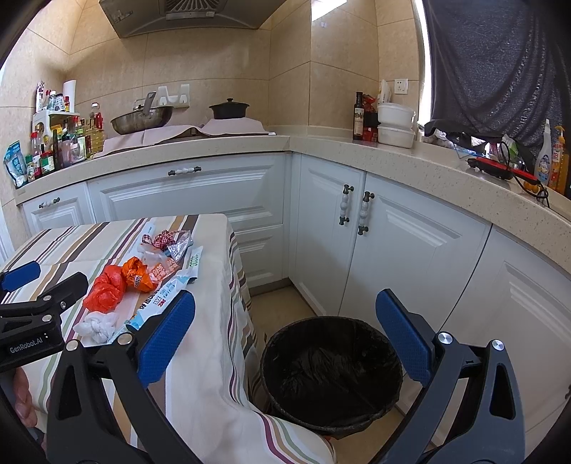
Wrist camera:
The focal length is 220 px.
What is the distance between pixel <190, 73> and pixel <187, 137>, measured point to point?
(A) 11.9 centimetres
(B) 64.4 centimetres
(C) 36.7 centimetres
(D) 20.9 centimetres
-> B
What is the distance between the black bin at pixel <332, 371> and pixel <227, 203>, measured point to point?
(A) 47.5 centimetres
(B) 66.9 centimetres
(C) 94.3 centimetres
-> B
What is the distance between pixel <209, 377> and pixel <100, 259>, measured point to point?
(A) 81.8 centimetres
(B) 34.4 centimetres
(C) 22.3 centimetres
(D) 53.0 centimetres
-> B
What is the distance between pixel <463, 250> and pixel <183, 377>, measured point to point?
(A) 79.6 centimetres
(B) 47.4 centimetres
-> B
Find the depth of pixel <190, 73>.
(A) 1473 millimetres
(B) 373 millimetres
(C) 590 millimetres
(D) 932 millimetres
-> D
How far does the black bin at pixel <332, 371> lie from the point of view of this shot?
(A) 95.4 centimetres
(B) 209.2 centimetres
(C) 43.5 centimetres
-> C
